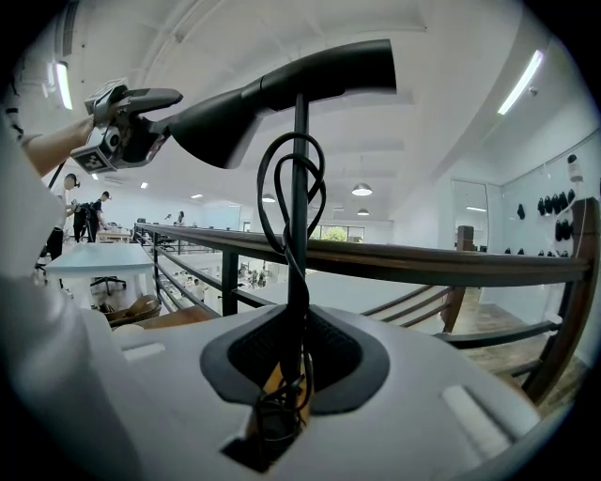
How much distance separates the camera from point (x=417, y=305)?
Options: 0.36 metres | 0.19 metres | 0.67 metres | 1.25 metres
1.25 metres
How much distance separates the camera from point (x=406, y=298)?
Options: 2.20 metres | 0.47 metres | 0.79 metres | 1.31 metres
1.31 metres
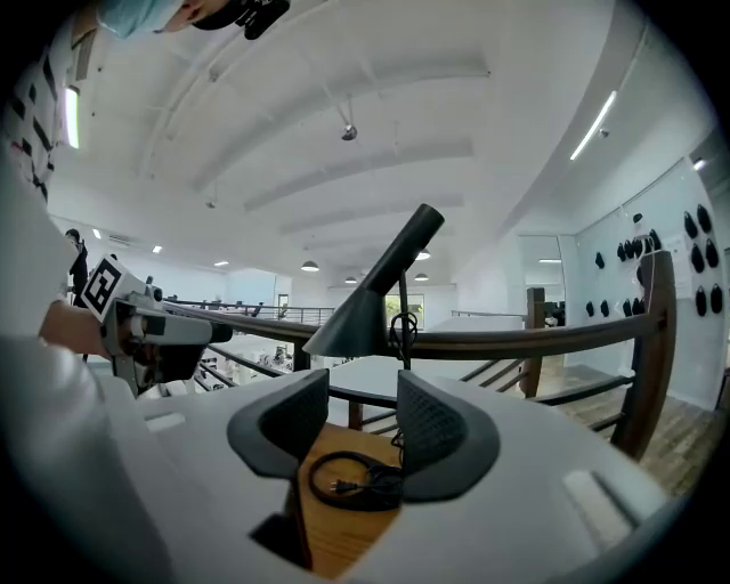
How much distance separates the camera from point (x=436, y=187)?
Options: 3.19 metres | 1.70 metres | 6.00 metres
3.19 metres
How much distance separates the camera from point (x=407, y=232)?
Options: 0.25 metres | 0.17 metres
0.25 metres
